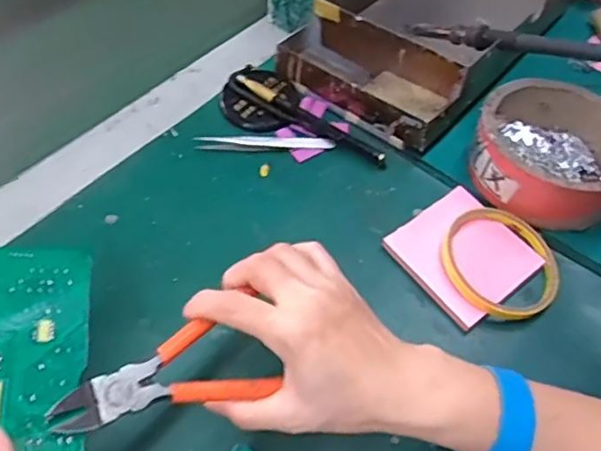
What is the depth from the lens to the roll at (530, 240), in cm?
42.4
